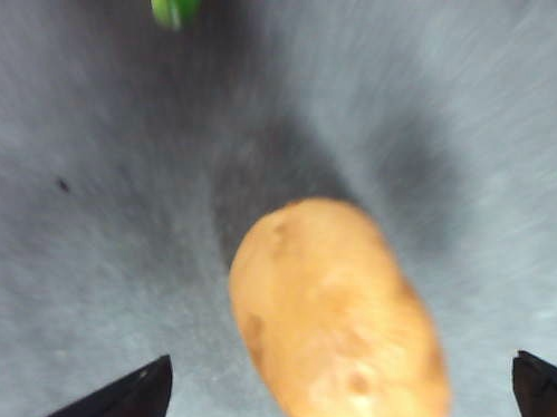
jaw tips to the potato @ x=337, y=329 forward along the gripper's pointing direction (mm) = 12
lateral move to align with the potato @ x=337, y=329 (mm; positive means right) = -2
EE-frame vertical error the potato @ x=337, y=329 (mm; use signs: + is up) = 6
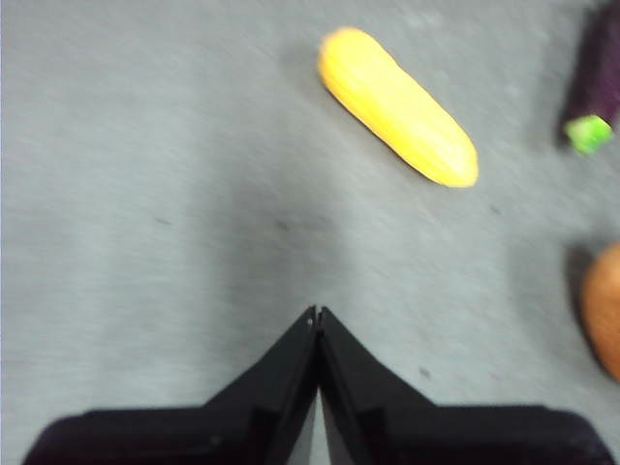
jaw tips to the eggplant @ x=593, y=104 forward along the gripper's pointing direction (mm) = 211
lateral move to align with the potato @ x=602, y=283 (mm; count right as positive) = 171
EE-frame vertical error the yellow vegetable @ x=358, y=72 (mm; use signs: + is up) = 69
